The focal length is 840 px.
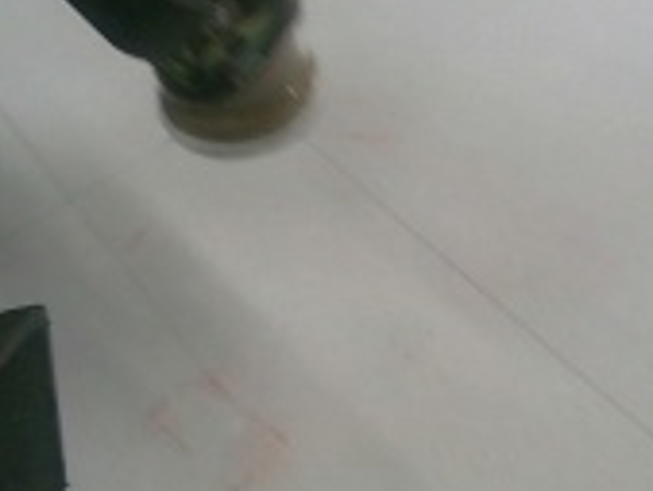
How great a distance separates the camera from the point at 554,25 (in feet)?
1.261

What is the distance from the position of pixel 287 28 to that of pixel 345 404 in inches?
5.16

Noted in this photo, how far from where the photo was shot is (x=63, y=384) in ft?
0.968

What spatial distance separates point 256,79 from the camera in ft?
0.620

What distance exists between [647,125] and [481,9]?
0.106 meters

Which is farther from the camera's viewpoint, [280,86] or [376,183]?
[376,183]

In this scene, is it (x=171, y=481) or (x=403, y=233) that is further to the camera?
(x=403, y=233)

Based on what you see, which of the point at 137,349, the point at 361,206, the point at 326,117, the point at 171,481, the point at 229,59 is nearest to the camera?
the point at 229,59

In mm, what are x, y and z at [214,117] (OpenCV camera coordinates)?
(-26, -29, 195)

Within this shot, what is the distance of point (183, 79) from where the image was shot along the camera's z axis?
0.617 ft

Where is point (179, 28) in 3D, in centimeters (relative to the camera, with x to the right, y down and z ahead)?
(-2.9, -4.3, 17.1)

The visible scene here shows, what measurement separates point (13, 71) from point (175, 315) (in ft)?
0.616

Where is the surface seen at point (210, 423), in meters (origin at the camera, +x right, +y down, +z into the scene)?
(-0.038, 0.059, 0.275)

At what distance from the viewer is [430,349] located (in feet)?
0.920

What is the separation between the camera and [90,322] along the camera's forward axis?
31.1 cm

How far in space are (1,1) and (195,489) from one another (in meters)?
0.321

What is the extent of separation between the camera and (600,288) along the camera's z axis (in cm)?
28.6

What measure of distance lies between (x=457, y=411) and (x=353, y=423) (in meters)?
0.033

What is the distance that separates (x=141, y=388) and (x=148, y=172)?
0.355ft

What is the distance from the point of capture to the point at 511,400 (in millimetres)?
263

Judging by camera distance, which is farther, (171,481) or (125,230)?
(125,230)

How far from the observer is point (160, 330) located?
0.996 ft

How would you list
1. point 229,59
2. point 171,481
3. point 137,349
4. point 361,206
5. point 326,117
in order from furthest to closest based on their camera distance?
point 326,117 → point 361,206 → point 137,349 → point 171,481 → point 229,59
